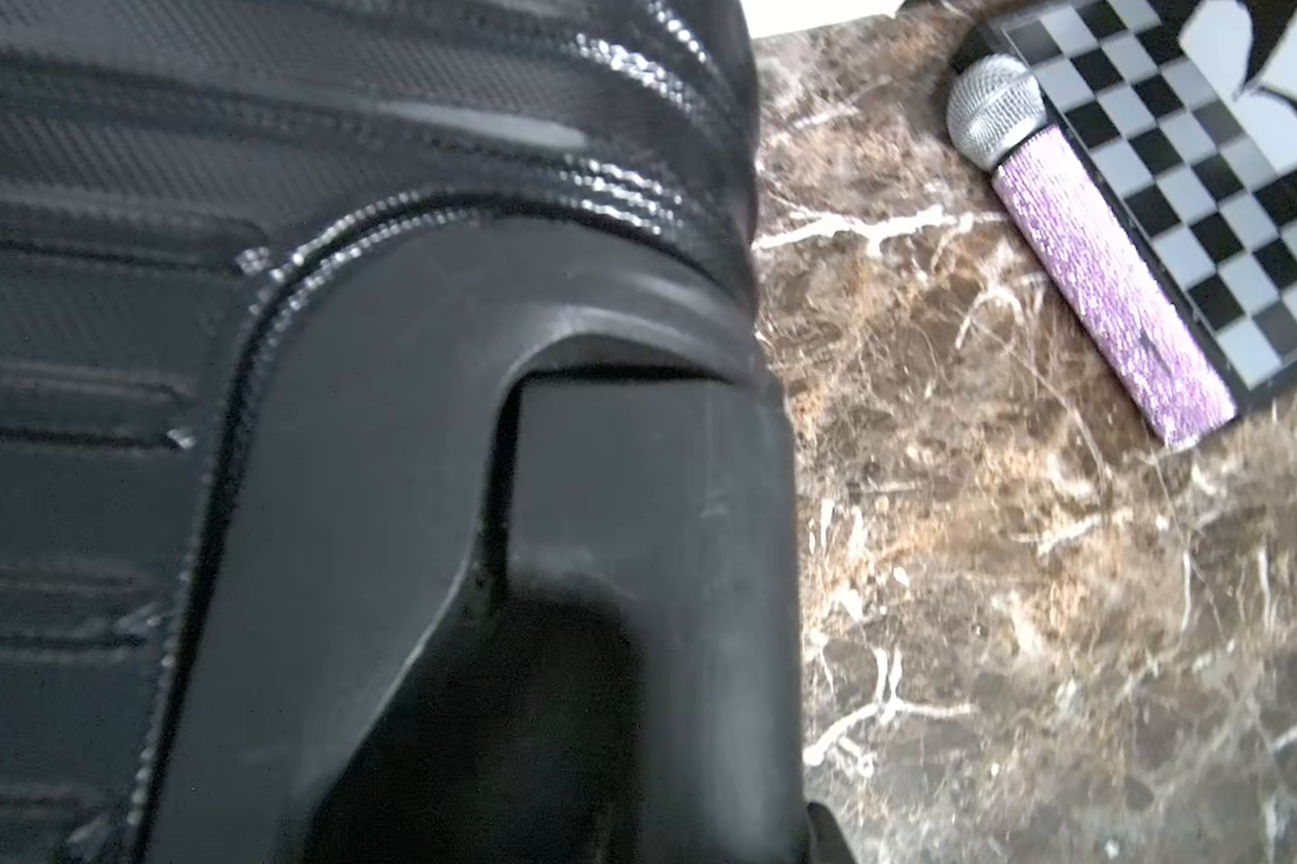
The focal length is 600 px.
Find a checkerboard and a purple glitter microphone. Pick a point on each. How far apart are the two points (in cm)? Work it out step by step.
Checkerboard: at (1248, 265), depth ≈ 36.5 cm
Purple glitter microphone: at (998, 116), depth ≈ 35.7 cm
Difference in the image plane ≈ 17.6 cm
Depth difference = 36.5 − 35.7 = 0.8 cm
Straight-line distance = √(difference in the image plane² + depth difference²) = √(17.6² + 0.8²) = 17.6 cm
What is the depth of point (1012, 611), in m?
0.316
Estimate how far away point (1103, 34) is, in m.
0.395
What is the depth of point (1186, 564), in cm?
34.2
